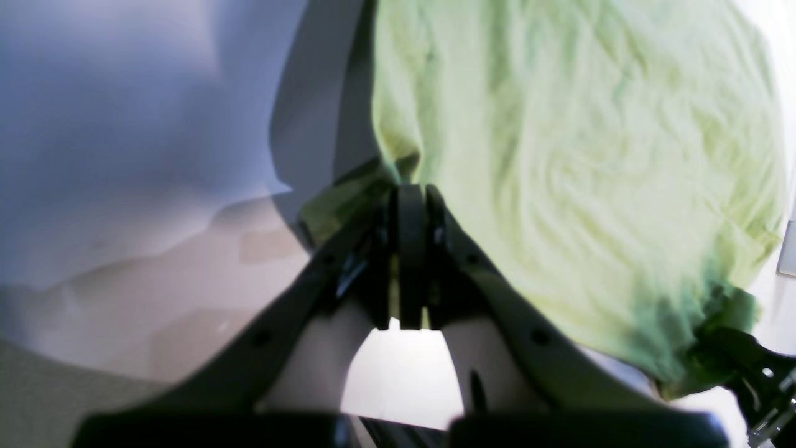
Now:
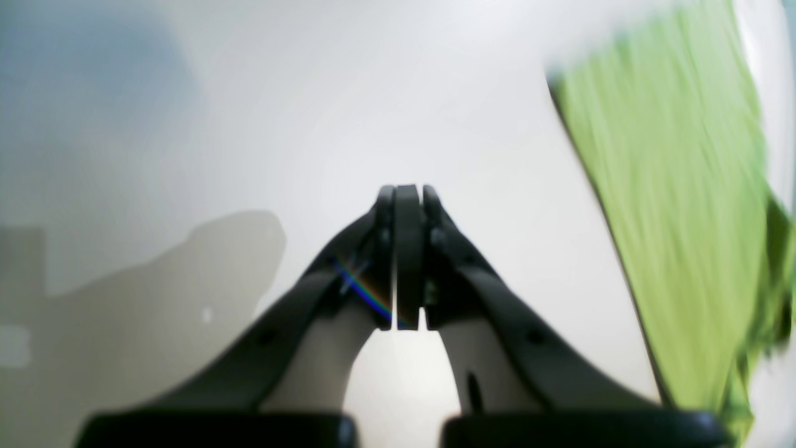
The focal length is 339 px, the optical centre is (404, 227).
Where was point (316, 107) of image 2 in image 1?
out of view
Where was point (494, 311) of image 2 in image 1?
on the gripper
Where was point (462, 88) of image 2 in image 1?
out of view
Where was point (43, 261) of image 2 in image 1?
out of view
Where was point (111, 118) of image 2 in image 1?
out of view
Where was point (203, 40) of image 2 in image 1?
out of view
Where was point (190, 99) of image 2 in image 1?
out of view
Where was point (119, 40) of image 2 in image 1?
out of view
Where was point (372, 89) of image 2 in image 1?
out of view
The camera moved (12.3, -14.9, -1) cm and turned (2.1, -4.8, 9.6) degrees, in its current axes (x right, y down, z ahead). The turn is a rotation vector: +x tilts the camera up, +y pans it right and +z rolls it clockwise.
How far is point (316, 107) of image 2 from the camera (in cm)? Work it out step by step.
Same point in image 1: out of view, so can't triangulate
Depth: about 17.7 cm
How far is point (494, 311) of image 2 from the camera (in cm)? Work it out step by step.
Same point in image 1: it moves with the camera, so can't triangulate
Depth: about 6.9 cm
